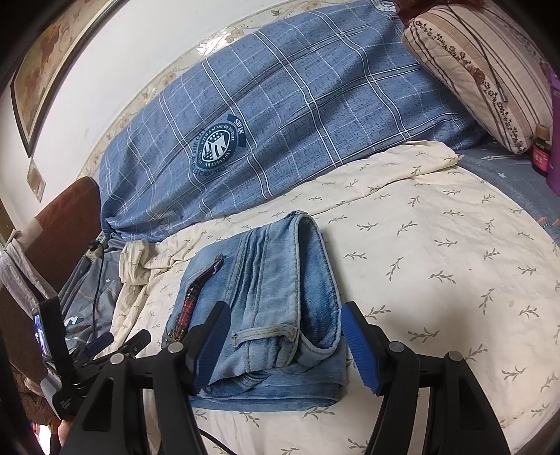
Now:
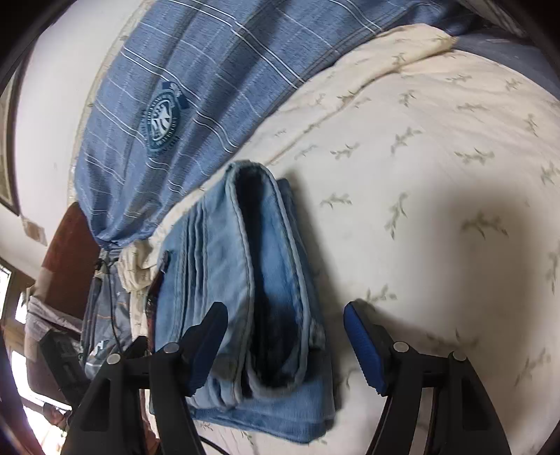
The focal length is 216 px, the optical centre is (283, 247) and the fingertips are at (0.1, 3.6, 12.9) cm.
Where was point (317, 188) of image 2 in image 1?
[344, 245]
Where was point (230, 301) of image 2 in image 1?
[281, 300]
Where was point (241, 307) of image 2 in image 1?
[290, 304]
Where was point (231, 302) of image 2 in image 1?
[282, 300]
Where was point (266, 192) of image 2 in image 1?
[312, 238]
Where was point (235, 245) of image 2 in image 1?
[289, 265]
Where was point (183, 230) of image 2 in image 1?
[242, 243]
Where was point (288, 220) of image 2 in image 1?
[328, 259]
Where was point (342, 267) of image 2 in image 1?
[356, 293]
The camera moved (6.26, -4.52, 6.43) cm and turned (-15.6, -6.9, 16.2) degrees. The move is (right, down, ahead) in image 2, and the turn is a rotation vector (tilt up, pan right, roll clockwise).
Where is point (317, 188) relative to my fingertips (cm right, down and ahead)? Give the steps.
Match in image 1: (344, 245)
Lens distortion: small
Corrected for the turn = (344, 245) rotated by (15.6, 6.9, -16.2) degrees = (365, 161)
Parallax in x = 365 − 317 = 48 px
Pixels from centre = 365 − 283 = 82 px
Depth = (focal length × move right − pixels from centre × move ahead) ÷ parallax = (216 × 6.26 − 82 × 6.43) ÷ 48 = (1352.16 − 527.26) ÷ 48 = 824.9 ÷ 48 = 17.2 cm
Right of the camera ≈ 2.8 cm
Down from the camera ≈ -4.8 cm
From the fingertips = (right, down, depth) − fingertips = (2.8, -4.8, 17.2) − (0.1, 3.6, 12.9) = (2.7, -8.4, 4.3) cm
Between the fingers? no
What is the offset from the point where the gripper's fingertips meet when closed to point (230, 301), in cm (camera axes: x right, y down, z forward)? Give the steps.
Match in image 1: (281, 300)
Lens distortion: small
Corrected for the turn = (281, 300) rotated by (15.6, 6.9, -16.2) degrees = (313, 236)
Parallax in x = 313 − 230 = 83 px
Pixels from centre = 313 − 283 = 30 px
Depth = (focal length × move right − pixels from centre × move ahead) ÷ parallax = (216 × 6.26 − 30 × 6.43) ÷ 83 = (1352.16 − 192.9) ÷ 83 = 1159.26 ÷ 83 = 14.0 cm
Right of the camera ≈ -3.6 cm
Down from the camera ≈ 3.7 cm
From the fingertips = (right, down, depth) − fingertips = (-3.6, 3.7, 14.0) − (0.1, 3.6, 12.9) = (-3.7, 0.1, 1.1) cm
Between the fingers? maybe
